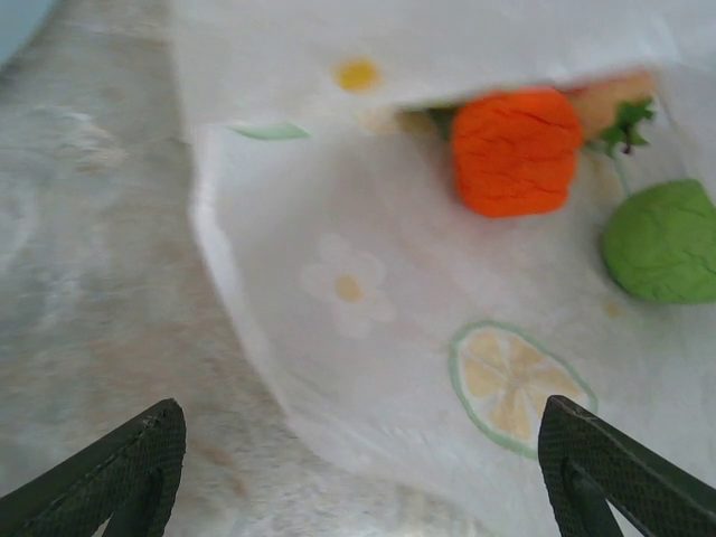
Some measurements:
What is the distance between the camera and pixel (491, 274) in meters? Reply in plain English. The photo places pixel (491, 274) at a depth of 0.220 m.
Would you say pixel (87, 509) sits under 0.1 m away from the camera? yes
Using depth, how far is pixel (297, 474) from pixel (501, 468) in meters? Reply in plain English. A string stretched from pixel (297, 474) to pixel (501, 468) would measure 0.092 m.
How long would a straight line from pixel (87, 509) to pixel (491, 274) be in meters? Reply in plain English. Straight-line distance, pixel (87, 509) to pixel (491, 274): 0.192 m.
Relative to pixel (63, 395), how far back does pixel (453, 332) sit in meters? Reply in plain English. From the viewpoint, pixel (453, 332) is farther than pixel (63, 395) by approximately 0.065 m.
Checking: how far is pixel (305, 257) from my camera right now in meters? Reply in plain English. The distance between the lens and pixel (305, 257) is 0.182 m.
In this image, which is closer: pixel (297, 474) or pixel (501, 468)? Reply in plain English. In the comparison between pixel (297, 474) and pixel (501, 468), the closer to the camera is pixel (297, 474).
